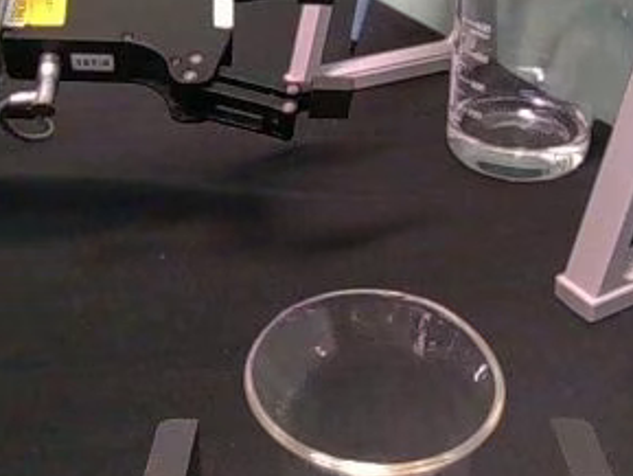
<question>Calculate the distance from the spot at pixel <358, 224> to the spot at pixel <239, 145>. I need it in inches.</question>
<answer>5 inches</answer>
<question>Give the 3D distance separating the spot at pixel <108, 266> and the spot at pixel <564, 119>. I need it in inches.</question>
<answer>10 inches</answer>
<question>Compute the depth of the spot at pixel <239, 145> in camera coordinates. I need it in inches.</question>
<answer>21 inches</answer>
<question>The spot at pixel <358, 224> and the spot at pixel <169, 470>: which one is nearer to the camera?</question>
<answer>the spot at pixel <169, 470></answer>
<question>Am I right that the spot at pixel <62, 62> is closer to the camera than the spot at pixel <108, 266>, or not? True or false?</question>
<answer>true</answer>
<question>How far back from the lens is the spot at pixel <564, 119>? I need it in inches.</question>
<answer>19 inches</answer>
